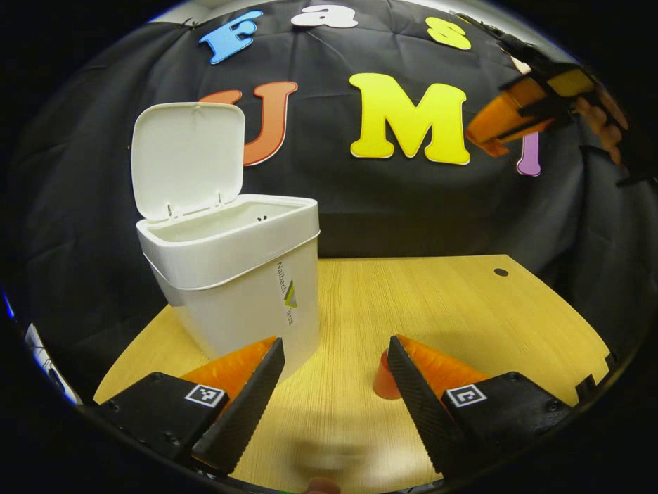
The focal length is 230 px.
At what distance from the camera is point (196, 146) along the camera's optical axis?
0.841 feet

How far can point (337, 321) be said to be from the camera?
437 millimetres

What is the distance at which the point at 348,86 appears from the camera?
44.5 cm

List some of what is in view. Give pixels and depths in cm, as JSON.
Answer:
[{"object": "red pop can", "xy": [383, 376], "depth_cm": 23.4}, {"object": "wooden table", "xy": [455, 308], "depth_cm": 43.9}, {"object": "white bin", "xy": [237, 286], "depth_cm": 17.9}]

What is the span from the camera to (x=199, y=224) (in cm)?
29.5

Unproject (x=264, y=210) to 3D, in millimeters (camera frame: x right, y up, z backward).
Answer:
(-100, 65, -333)

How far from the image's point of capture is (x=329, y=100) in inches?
18.34

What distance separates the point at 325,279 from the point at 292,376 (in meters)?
0.32

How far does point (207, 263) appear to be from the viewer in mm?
151

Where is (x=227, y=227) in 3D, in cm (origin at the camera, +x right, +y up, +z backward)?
(-16.5, 3.6, -33.8)

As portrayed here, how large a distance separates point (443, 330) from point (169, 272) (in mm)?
456

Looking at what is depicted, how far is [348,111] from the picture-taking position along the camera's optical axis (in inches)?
18.70

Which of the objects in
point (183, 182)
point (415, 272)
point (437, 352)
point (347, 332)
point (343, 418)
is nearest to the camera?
point (437, 352)

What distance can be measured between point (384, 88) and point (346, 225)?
45.0 centimetres

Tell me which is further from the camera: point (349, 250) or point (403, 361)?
point (349, 250)

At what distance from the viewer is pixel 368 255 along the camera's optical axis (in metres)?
0.68

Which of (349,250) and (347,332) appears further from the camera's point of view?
(349,250)

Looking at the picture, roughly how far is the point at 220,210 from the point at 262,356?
0.28 m
